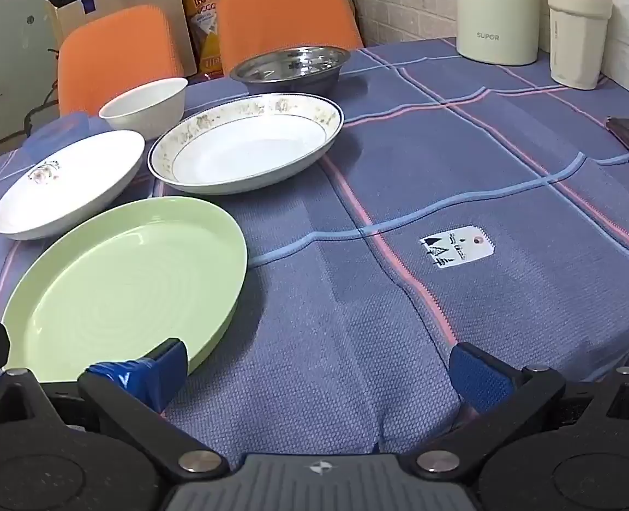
Q: Work out how far the green plate at 127,284 is from the camera's viewpoint.
A: 0.255 m
Q: From the cup at 577,33, how far is the green plate at 127,284?
A: 0.546 m
Q: What's the z-distance of the gold-rimmed plate at 245,142 from the camera?
A: 0.382 m
Q: The cup at 577,33 closer than 0.7 m to the lens? True or false?
A: true
Q: Tell me the distance from the viewpoint to the white flowered plate at 70,186.
A: 0.385 m
